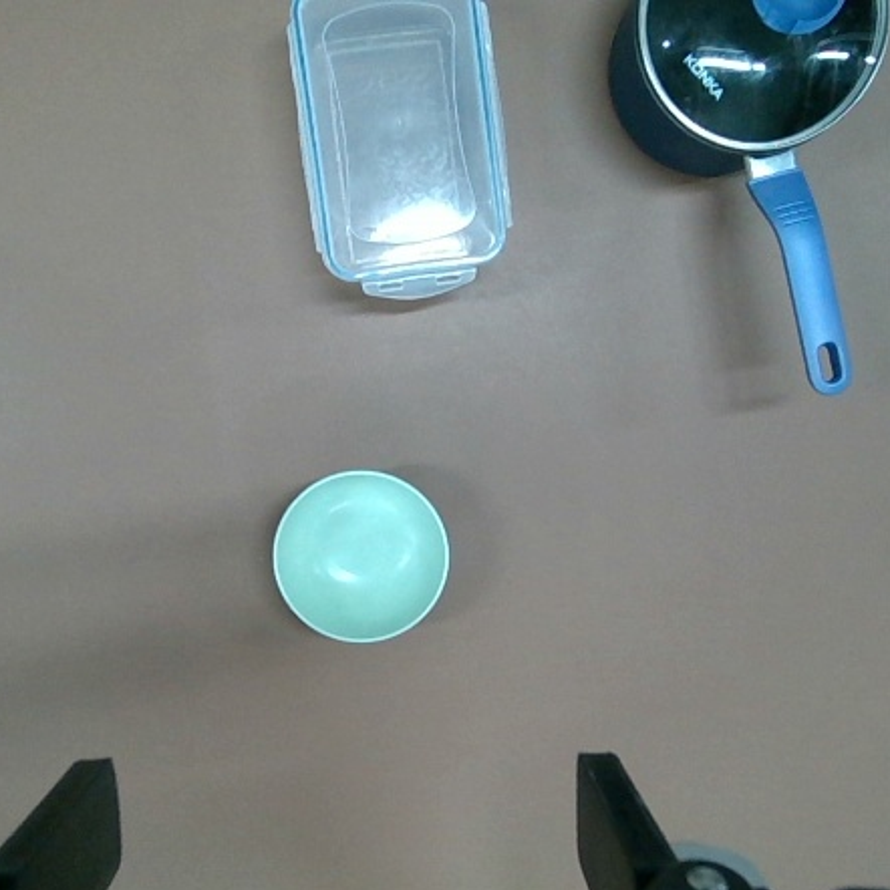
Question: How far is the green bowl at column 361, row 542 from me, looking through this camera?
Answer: Maybe 634 mm.

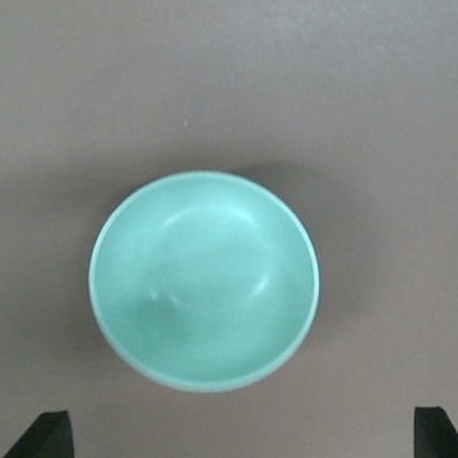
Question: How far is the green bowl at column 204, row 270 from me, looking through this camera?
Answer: Maybe 375 mm.

